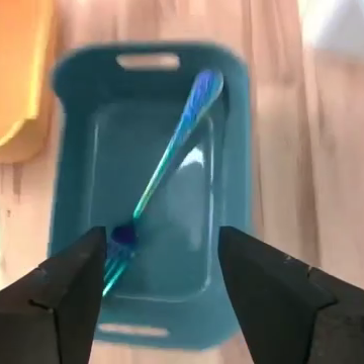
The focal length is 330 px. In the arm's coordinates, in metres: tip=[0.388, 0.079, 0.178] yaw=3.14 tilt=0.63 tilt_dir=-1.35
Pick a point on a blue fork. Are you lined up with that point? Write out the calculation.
Blue fork: pixel (159, 177)
Going straight down, the gripper lands at: (182, 260)
Gap right in the picture ≈ -0.017 m
Gap up in the picture ≈ 0.073 m
Picture right, in the arm's axes = (cos(yaw), sin(yaw)) = (cos(3.14), sin(3.14)) = (-1.000, 0.002)
Picture up, in the arm's axes = (-sin(yaw), cos(yaw)) = (-0.002, -1.000)
Move = gap right × picture right + gap up × picture up = -0.017 × (-1.000, 0.002) + 0.073 × (-0.002, -1.000) = (0.017, -0.073) m
Target = tip + move = (0.388, 0.079) + (0.017, -0.073) = (0.405, 0.006) m
Distance to move = √(0.017² + (-0.073)²) = 0.075 m
Lined up (within 0.02 m)? 0.075 ≥ 0.02, so no
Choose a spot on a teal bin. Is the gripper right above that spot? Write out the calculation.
Teal bin: pixel (76, 202)
Going straight down, the gripper lands at: (182, 260)
Gap right in the picture ≈ -0.090 m
Gap up in the picture ≈ 0.050 m
Picture right, in the arm's axes = (cos(yaw), sin(yaw)) = (cos(3.14), sin(3.14)) = (-1.000, 0.002)
Picture up, in the arm's axes = (-sin(yaw), cos(yaw)) = (-0.002, -1.000)
Move = gap right × picture right + gap up × picture up = -0.090 × (-1.000, 0.002) + 0.050 × (-0.002, -1.000) = (0.090, -0.050) m
Target = tip + move = (0.388, 0.079) + (0.090, -0.050) = (0.478, 0.029) m
Distance to move = √(0.090² + (-0.050)²) = 0.103 m
Lined up (within 0.02 m)? 0.103 ≥ 0.02, so no
